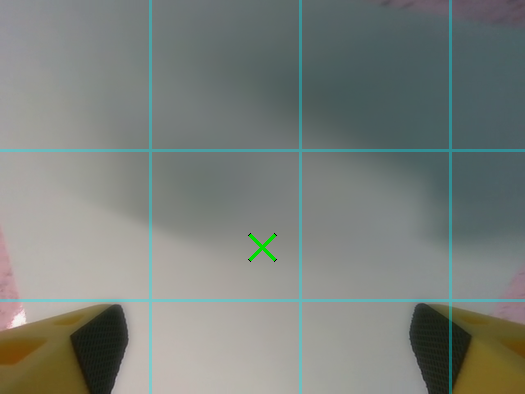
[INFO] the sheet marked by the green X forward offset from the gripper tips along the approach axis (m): 0.030
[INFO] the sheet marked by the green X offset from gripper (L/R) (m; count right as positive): -0.002
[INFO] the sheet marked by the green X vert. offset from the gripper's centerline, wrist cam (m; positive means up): 0.005
